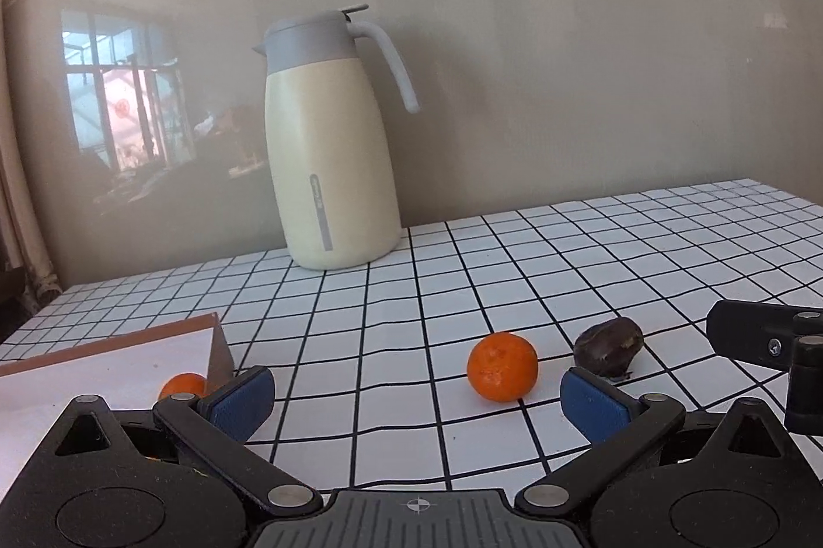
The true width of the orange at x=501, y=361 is 38 millimeters.
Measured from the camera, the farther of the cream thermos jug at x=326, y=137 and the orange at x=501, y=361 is the cream thermos jug.
